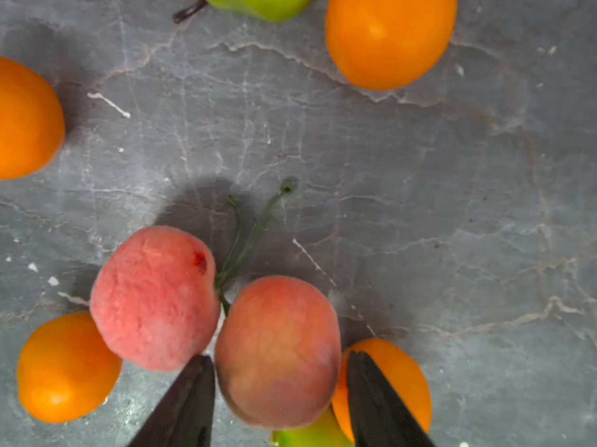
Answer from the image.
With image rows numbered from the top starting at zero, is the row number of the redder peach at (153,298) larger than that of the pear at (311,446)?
no
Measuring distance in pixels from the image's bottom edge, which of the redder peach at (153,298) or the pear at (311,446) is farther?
the redder peach
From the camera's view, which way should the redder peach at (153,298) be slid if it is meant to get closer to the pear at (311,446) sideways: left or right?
right
